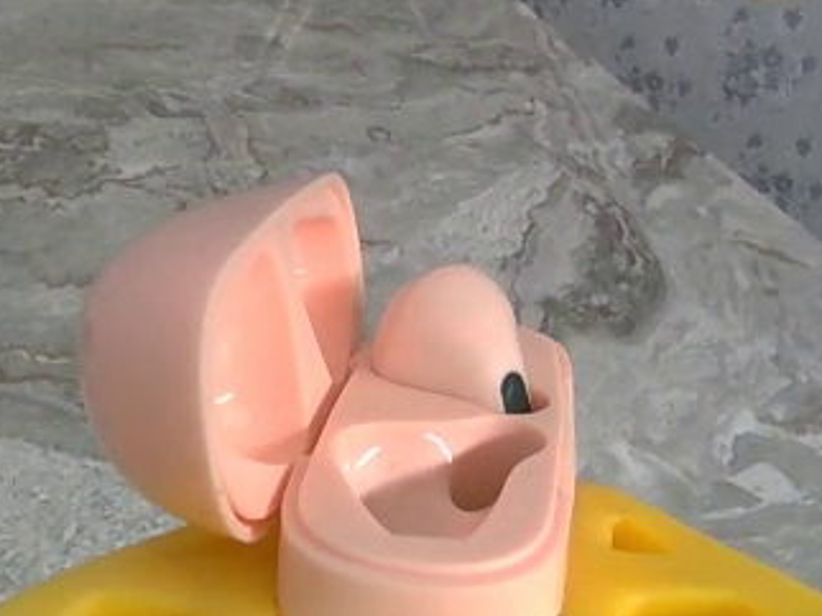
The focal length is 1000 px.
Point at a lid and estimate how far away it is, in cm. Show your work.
Location: (223, 325)
Edges: (143, 491), (290, 185)
Size in the image = √((290 - 143)² + (491 - 185)²) = 339 px
True size ≈ 2.5 cm
Depth = focal length × true size / size in the image = 1000 × 2.5 / 339 = 7.4 cm
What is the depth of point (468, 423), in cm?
7.6
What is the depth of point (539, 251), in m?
0.478
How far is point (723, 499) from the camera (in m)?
0.401
